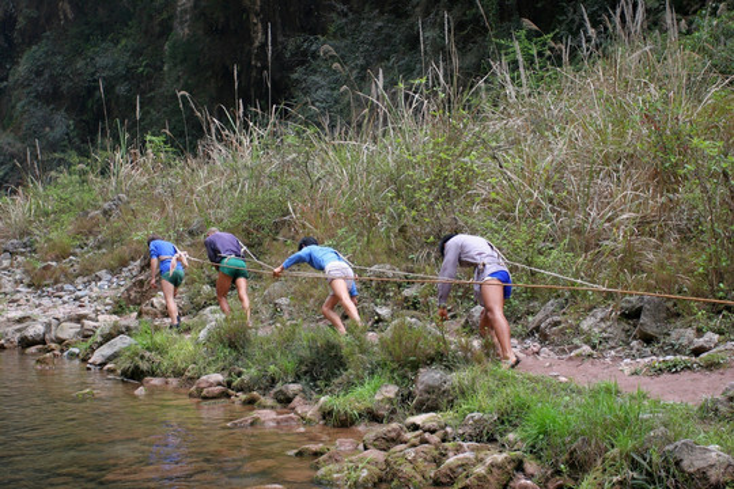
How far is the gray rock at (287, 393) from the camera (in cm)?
644.1
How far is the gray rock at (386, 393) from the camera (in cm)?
576.6
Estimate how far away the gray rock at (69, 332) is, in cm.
1003.5
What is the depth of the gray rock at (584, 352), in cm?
641.0
